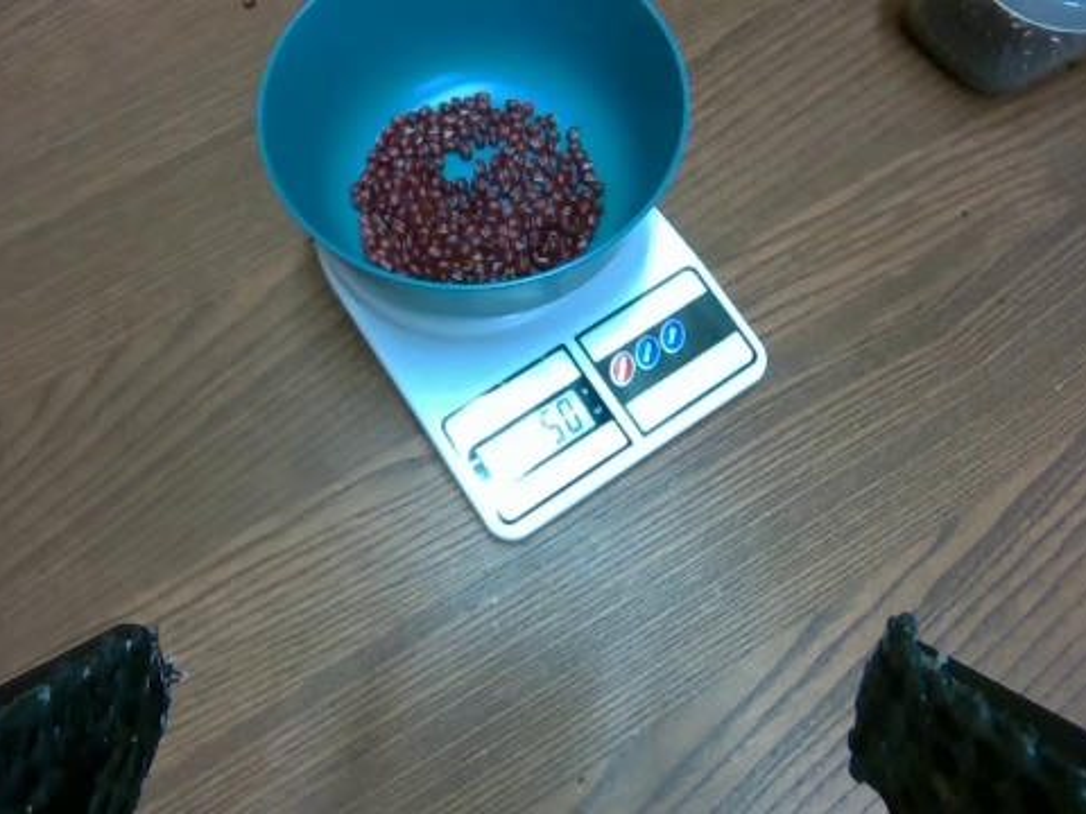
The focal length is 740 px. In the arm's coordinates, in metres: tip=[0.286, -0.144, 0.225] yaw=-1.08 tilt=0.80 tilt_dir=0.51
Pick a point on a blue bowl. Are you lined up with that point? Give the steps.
Blue bowl: at (376, 57)
Going straight down, the gripper lands at: (526, 670)
Gap right in the picture ≈ -0.070 m
Gap up in the picture ≈ 0.256 m
Picture right, in the arm's axes = (cos(yaw), sin(yaw)) = (cos(-1.08), sin(-1.08)) = (0.471, -0.882)
Picture up, in the arm's axes = (-sin(yaw), cos(yaw)) = (0.882, 0.471)
Move = gap right * picture right + gap up * picture up = -0.070 * (0.471, -0.882) + 0.256 * (0.882, 0.471) = (0.193, 0.182) m
Goal = tip + move = (0.286, -0.144) + (0.193, 0.182) = (0.479, 0.038) m
Distance to move = sqrt(0.193^2 + 0.182^2) = 0.265 m
Lined up (within 0.02 m)? 0.265 >= 0.02, so no
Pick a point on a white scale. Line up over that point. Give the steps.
White scale: at (553, 392)
Going straight down, the gripper lands at: (526, 670)
Gap right in the picture ≈ 0.011 m
Gap up in the picture ≈ 0.118 m
Picture right, in the arm's axes = (cos(yaw), sin(yaw)) = (cos(-1.08), sin(-1.08)) = (0.471, -0.882)
Picture up, in the arm's axes = (-sin(yaw), cos(yaw)) = (0.882, 0.471)
Move = gap right * picture right + gap up * picture up = 0.011 * (0.471, -0.882) + 0.118 * (0.882, 0.471) = (0.109, 0.046) m
Goal = tip + move = (0.286, -0.144) + (0.109, 0.046) = (0.395, -0.098) m
Distance to move = sqrt(0.109^2 + 0.046^2) = 0.118 m
Lined up before moving (within 0.02 m)? 0.118 >= 0.02, so no
